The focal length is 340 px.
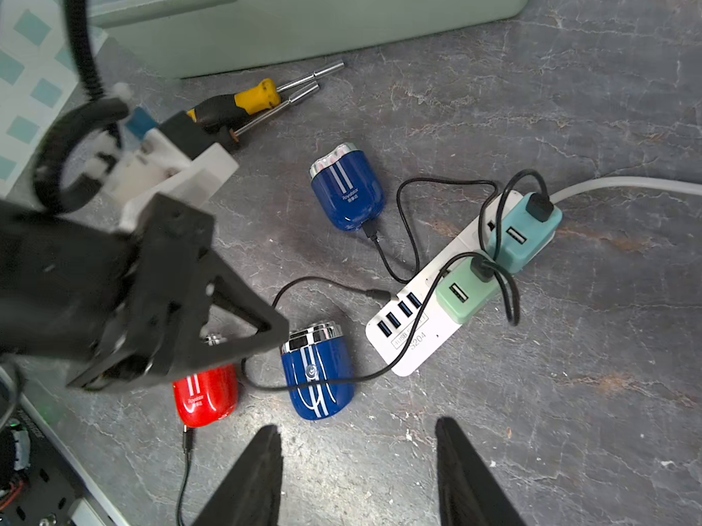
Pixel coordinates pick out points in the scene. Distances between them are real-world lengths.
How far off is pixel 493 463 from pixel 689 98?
0.316 meters

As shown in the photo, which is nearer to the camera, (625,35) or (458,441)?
(458,441)

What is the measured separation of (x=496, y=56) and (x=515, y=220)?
0.193m

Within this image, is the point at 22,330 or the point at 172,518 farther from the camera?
the point at 172,518

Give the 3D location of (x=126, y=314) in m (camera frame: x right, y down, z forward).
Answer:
(-0.094, 0.020, 0.144)

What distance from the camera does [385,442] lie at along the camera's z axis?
28.3 centimetres

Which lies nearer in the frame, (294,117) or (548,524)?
(548,524)

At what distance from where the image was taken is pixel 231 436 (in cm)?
31.7

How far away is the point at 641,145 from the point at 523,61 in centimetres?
12.2

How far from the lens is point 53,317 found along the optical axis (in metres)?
0.137

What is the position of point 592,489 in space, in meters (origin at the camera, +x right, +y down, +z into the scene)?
(0.172, 0.151, 0.243)

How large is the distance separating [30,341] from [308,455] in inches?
8.74

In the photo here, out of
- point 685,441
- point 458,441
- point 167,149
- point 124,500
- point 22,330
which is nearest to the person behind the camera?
point 458,441

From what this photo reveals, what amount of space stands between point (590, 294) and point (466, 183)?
12.9 centimetres

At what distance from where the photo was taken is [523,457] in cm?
25.6

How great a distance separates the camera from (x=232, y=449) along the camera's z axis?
314 mm

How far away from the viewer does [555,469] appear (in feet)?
0.821

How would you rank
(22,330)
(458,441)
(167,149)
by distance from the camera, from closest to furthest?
1. (458,441)
2. (22,330)
3. (167,149)

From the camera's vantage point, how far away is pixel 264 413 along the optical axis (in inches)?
12.32

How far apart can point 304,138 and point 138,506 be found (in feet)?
1.215

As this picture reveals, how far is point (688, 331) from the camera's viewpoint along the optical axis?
0.246 m

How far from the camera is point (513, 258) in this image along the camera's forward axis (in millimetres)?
214

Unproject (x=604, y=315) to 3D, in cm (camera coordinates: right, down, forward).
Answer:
(19.5, 3.7, 26.1)
